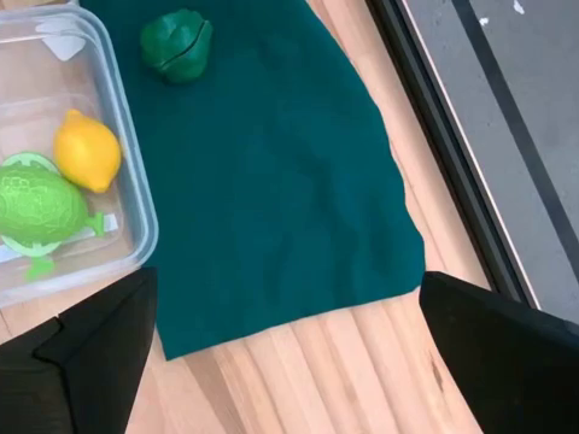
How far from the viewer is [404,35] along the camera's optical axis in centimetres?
36.6

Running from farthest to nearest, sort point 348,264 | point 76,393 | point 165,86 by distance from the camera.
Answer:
point 348,264 > point 165,86 > point 76,393

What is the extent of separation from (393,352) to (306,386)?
8.0 cm

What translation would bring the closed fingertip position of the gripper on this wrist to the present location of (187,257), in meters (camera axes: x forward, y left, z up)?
(0.185, 0.077, -0.012)

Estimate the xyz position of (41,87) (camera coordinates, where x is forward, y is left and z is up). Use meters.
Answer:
(0.278, 0.187, 0.098)

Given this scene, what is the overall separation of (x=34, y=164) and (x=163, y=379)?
0.18 meters

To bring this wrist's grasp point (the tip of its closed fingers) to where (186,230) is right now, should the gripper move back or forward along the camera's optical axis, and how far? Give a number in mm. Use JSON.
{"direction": "forward", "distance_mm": 187}

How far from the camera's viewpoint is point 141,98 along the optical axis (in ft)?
0.97

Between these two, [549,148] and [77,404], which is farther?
[549,148]

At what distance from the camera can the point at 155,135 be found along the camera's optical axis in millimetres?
297

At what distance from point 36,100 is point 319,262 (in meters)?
0.25

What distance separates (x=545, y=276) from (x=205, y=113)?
1.54 meters

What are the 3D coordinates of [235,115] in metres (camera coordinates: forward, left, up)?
(0.317, 0.044, 0.083)

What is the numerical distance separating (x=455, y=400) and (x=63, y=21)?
0.43 meters

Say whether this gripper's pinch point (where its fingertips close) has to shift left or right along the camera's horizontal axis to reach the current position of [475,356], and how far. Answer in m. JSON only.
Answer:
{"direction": "right", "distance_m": 0.042}

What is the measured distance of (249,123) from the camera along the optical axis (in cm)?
31.9

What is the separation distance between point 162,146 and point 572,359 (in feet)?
0.93

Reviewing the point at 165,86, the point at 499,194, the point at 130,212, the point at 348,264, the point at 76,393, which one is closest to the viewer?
the point at 76,393

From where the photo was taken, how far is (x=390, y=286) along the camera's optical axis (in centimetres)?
33.6

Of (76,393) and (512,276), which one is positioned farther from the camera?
(512,276)

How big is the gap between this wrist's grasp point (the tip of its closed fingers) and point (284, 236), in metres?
0.21

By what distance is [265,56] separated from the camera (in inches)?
12.79

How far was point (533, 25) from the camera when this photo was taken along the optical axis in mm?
1583

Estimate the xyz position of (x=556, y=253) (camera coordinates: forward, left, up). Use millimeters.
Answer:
(1500, -951, -132)

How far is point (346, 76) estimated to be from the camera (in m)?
0.34

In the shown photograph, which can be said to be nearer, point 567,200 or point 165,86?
point 165,86

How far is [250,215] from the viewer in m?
0.31
